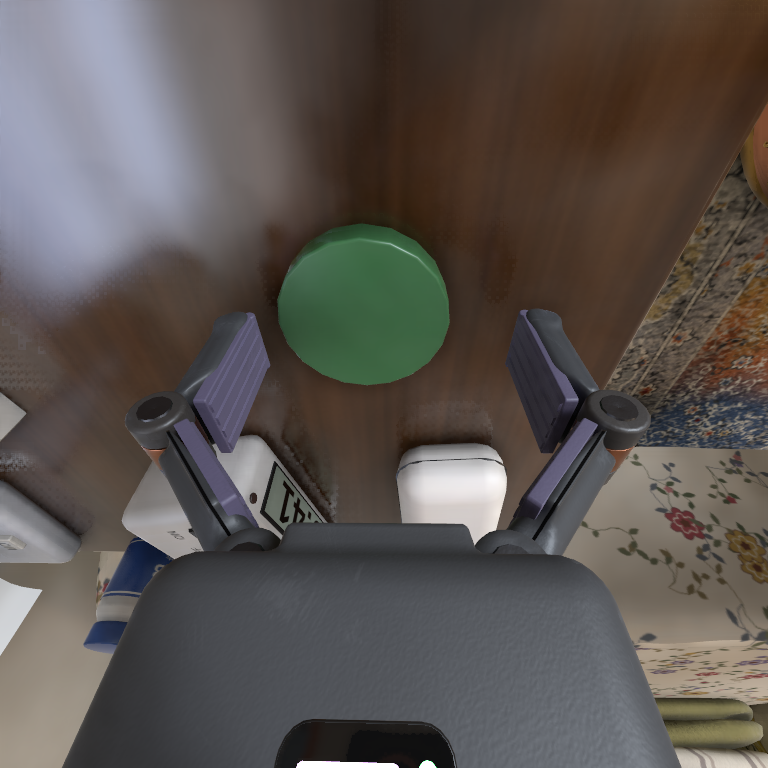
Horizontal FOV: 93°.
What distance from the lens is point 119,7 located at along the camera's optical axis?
92 millimetres

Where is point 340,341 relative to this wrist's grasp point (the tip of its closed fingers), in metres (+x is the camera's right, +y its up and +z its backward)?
(-0.018, 0.001, -0.011)

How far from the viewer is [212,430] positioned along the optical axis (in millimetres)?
106

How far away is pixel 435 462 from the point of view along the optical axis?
19.3 centimetres

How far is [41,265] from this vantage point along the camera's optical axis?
141 mm

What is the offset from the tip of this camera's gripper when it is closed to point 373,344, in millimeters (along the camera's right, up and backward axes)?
(-5, 0, -11)

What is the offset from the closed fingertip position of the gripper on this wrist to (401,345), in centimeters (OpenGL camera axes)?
(0.6, -0.1, -1.2)

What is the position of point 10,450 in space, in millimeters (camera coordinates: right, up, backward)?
(-229, -41, -224)

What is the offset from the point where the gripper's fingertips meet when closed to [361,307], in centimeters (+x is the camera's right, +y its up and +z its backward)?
(-0.9, 1.2, 0.0)

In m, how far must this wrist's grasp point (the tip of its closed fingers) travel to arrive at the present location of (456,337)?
0.04

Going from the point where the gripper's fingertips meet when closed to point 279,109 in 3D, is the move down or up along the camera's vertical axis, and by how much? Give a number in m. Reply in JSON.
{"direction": "up", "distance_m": 0.064}

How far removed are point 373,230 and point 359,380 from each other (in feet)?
0.21

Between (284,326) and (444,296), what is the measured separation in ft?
0.20

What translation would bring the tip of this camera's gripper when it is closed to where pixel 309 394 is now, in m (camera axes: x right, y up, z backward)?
(-0.039, -0.021, -0.052)

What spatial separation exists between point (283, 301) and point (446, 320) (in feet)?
0.20

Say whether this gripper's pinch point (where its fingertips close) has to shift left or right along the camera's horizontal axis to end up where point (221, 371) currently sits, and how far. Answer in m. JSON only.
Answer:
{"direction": "left", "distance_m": 0.048}

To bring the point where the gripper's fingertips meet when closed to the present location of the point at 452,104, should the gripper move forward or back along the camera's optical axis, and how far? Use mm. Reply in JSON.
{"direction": "back", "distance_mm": 31}

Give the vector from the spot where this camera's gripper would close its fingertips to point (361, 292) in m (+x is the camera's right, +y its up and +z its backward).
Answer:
(-0.009, 0.017, 0.005)

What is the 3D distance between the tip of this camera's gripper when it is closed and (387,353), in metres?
0.01

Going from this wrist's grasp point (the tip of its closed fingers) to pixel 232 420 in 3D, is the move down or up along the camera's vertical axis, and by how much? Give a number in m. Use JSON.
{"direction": "down", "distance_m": 0.027}
